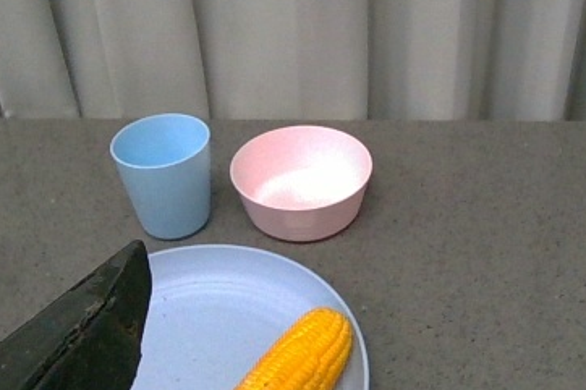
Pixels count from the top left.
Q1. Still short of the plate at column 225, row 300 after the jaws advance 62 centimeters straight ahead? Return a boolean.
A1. false

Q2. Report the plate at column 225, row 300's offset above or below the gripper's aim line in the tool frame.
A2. 28.5 centimeters down

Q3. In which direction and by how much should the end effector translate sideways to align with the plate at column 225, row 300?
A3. 10.0 centimeters to the left

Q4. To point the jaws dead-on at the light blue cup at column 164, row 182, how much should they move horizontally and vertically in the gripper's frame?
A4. 15.4 centimeters to the left; 22.8 centimeters down

